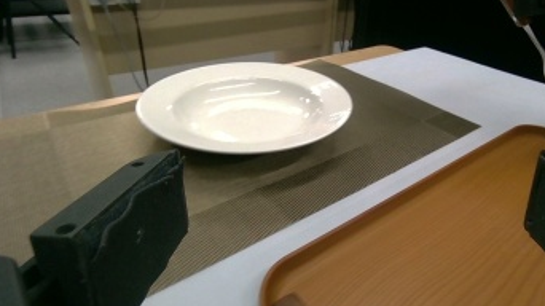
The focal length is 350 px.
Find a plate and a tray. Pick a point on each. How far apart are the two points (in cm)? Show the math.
Plate: at (243, 107), depth ≈ 39.9 cm
Tray: at (429, 274), depth ≈ 22.3 cm
Gap in the image plane ≈ 20.7 cm
Depth gap = 39.9 - 22.3 = 17.6 cm
Total distance = sqrt(gap in the image plane^2 + depth gap^2) = sqrt(20.7^2 + 17.6^2) = 27.2 cm
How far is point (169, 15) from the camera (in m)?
1.420
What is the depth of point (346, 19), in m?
2.069
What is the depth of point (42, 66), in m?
2.341
